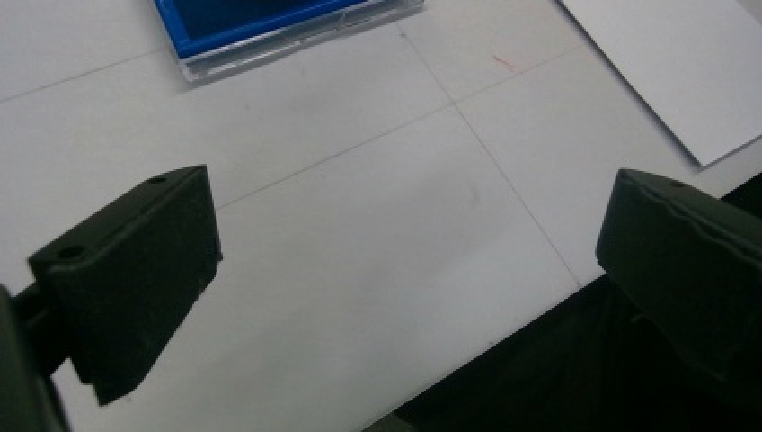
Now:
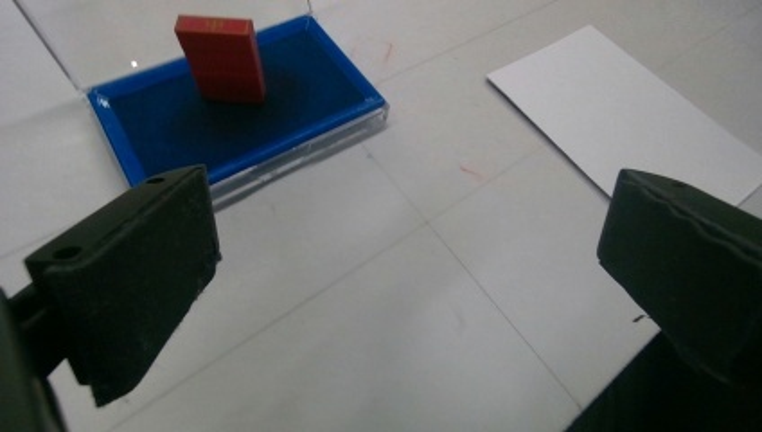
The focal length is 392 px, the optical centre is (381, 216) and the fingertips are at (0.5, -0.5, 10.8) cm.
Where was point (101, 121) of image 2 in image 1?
out of view
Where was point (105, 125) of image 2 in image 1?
out of view
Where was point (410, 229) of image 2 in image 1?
[436, 107]
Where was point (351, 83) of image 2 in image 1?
out of view
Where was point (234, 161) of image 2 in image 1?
[267, 17]
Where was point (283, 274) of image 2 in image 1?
[308, 133]
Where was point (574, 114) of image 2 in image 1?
[621, 17]
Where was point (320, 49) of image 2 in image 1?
out of view
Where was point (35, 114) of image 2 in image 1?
out of view
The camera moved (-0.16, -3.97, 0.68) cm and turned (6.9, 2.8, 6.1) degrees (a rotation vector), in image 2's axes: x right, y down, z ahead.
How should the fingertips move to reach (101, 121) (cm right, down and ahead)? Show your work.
In image 1: out of view, so can't triangulate
Depth: about 19.2 cm
Right of the camera: about -13.9 cm
Down from the camera: about -4.7 cm
Offset = (right, down, depth) - fingertips = (-13.9, -4.7, 19.2) - (0.5, -0.5, 10.8) = (-14.4, -4.2, 8.4) cm
Is that point where the fingertips would close? no
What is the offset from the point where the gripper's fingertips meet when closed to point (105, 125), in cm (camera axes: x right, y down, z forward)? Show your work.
In image 1: out of view, so can't triangulate
Depth: about 19.1 cm
Right of the camera: about -13.6 cm
Down from the camera: about -4.5 cm
Offset = (right, down, depth) - fingertips = (-13.6, -4.5, 19.1) - (0.5, -0.5, 10.8) = (-14.1, -4.0, 8.3) cm
Is that point where the fingertips would close? no
